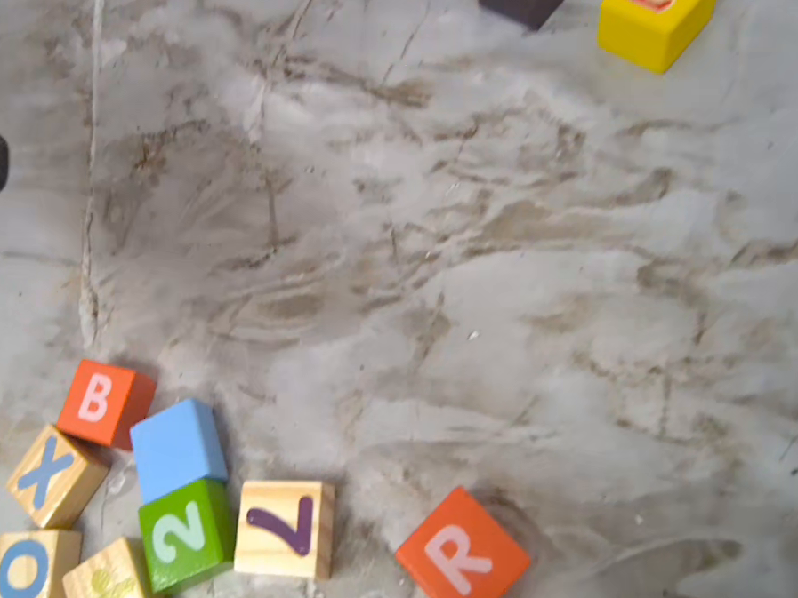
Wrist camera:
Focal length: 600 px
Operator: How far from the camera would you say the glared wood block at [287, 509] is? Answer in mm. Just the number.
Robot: 202
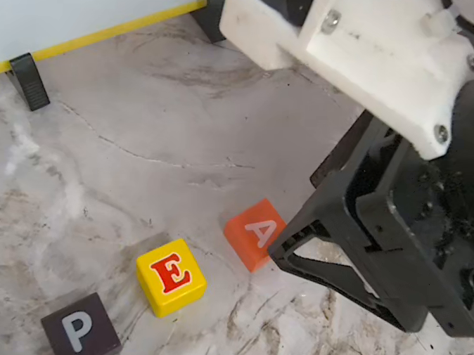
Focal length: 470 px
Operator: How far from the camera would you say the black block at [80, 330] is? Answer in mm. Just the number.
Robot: 233
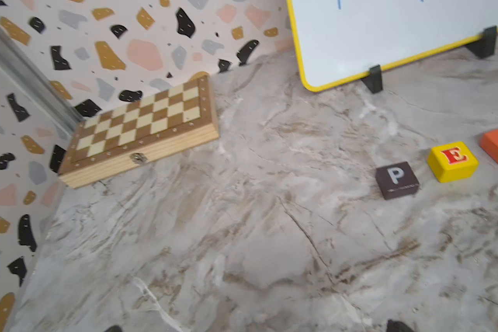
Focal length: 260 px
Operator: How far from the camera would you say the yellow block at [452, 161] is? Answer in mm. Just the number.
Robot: 244
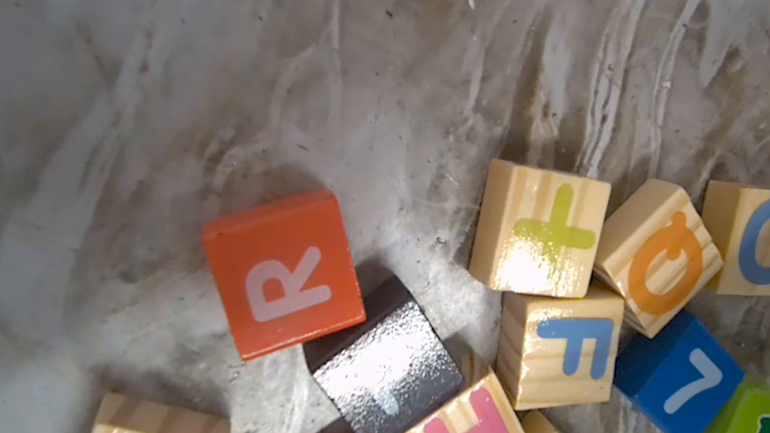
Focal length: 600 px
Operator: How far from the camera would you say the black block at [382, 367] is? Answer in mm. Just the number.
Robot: 147
